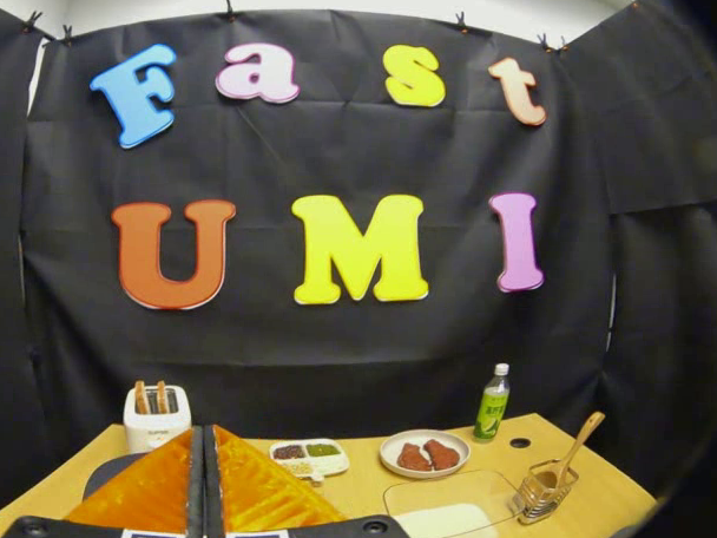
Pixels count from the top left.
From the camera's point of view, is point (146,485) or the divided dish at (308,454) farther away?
The divided dish at (308,454)
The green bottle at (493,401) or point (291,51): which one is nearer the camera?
The green bottle at (493,401)
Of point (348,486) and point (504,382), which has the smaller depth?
Point (348,486)
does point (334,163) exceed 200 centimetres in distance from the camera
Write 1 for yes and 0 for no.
0
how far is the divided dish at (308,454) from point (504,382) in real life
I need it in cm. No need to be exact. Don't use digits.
Forty-five centimetres
